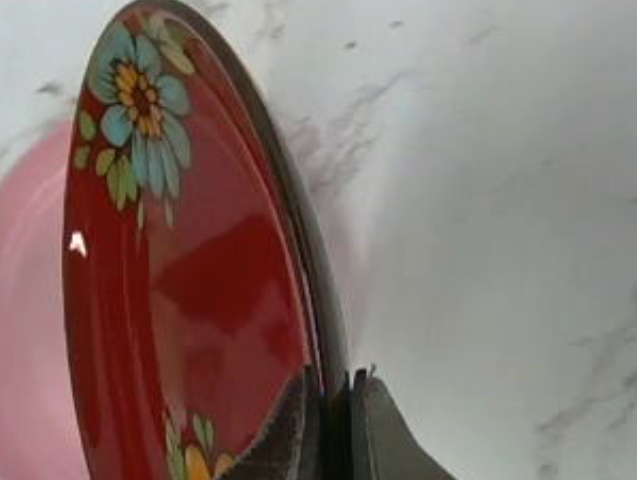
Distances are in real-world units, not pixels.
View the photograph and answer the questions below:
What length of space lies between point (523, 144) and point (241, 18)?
15.2cm

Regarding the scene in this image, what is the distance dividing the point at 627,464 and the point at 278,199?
0.726ft

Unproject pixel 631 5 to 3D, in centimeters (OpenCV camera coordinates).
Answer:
(12.3, -9.1, 32.4)

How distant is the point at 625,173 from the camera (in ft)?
1.034

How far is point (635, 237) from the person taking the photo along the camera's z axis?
1.017ft

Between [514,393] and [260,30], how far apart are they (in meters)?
0.203

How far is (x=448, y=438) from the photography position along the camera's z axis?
329 mm

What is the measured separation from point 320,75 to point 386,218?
0.075 m

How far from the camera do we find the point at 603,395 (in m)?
0.306

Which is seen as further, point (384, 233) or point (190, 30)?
point (384, 233)

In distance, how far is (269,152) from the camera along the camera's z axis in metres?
0.139

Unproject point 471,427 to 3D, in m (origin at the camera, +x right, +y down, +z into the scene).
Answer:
(0.061, 0.074, 0.325)

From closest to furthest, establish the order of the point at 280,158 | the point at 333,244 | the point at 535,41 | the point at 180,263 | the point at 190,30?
the point at 280,158 → the point at 190,30 → the point at 180,263 → the point at 535,41 → the point at 333,244

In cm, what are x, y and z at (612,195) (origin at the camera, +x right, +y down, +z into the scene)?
(11.3, -1.7, 31.6)

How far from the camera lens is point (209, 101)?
0.171 metres

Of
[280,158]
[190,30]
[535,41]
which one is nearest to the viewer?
[280,158]

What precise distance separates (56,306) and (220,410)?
0.865 feet

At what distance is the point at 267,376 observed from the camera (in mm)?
170

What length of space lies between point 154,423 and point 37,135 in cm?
26.9

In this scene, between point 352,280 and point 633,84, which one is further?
point 352,280

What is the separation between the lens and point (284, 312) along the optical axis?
160mm

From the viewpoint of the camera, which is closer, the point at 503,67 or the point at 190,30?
the point at 190,30

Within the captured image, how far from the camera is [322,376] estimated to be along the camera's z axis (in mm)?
131
